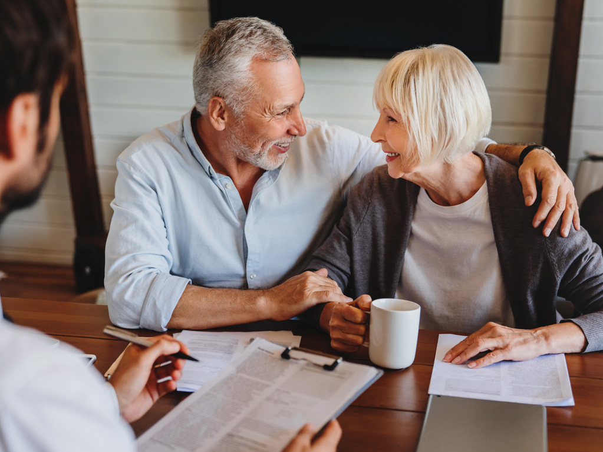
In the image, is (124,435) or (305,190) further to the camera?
(305,190)

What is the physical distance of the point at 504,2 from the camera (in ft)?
8.26

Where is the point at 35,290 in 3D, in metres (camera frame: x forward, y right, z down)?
(3.09, -1.52, 0.37)

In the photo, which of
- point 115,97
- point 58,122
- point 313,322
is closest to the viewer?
point 58,122

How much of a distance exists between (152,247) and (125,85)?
6.09 ft

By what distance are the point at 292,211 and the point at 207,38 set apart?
0.52 meters

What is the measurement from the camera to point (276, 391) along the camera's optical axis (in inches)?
31.7

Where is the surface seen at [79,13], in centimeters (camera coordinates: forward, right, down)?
(285, -116, -112)

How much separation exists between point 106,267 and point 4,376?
912 mm

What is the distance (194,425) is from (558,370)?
2.16 ft

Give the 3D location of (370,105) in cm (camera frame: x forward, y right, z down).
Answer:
(279, 35, -61)

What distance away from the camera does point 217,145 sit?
1.54 m

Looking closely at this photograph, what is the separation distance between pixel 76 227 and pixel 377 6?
6.60 ft

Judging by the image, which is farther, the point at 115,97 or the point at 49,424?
the point at 115,97

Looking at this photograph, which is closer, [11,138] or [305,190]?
[11,138]

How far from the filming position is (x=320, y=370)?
2.77ft

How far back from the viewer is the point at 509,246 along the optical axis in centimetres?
127

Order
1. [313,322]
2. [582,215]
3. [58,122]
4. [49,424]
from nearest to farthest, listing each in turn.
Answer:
[49,424] → [58,122] → [313,322] → [582,215]

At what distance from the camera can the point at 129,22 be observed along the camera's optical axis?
2810mm

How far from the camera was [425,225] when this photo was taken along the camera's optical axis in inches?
54.7

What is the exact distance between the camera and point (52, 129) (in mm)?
585

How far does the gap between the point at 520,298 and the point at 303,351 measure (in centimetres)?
63

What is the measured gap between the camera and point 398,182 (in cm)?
143
